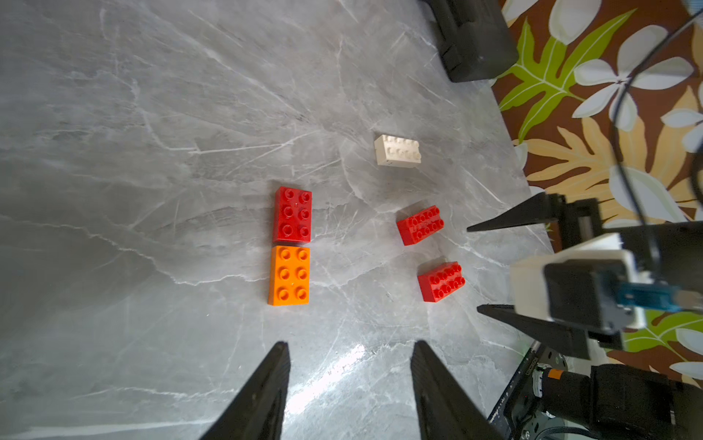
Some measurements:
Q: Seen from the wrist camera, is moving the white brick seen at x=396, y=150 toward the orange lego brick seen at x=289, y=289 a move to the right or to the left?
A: left
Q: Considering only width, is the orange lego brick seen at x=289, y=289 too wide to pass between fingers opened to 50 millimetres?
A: nope
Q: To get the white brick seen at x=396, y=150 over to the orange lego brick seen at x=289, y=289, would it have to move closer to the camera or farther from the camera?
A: closer
